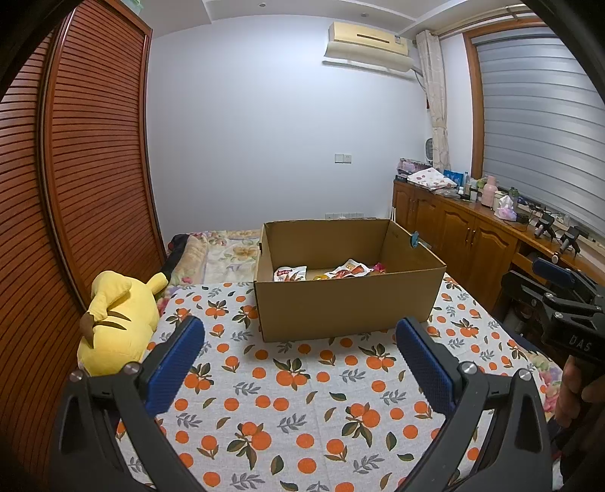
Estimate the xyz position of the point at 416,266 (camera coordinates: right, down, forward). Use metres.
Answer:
(0.224, 0.030, 0.411)

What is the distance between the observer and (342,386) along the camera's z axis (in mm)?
276

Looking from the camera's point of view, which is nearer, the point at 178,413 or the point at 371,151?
the point at 178,413

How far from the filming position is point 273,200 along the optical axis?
2.17 metres

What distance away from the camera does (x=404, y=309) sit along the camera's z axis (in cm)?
35.3

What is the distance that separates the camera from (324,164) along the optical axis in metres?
2.09

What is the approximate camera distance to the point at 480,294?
1222mm

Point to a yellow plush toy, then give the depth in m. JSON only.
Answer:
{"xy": [116, 321], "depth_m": 0.429}

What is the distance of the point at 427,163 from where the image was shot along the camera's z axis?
2122 mm

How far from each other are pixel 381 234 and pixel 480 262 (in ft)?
3.98

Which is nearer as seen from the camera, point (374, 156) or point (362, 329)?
point (362, 329)

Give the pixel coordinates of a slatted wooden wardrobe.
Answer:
[87, 170]

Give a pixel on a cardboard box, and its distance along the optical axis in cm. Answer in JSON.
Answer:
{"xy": [343, 298], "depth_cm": 32.2}

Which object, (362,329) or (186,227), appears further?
(186,227)

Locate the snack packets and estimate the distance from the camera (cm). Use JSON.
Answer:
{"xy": [291, 272], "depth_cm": 51.4}

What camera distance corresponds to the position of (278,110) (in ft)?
5.90

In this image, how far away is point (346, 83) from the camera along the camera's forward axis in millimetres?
1757

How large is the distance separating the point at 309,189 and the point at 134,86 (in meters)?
1.76

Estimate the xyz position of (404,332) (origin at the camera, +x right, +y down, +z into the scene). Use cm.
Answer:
(5.0, 3.9, 10.0)

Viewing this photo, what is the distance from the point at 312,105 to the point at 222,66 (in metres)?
0.93

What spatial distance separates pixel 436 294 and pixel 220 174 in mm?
2046
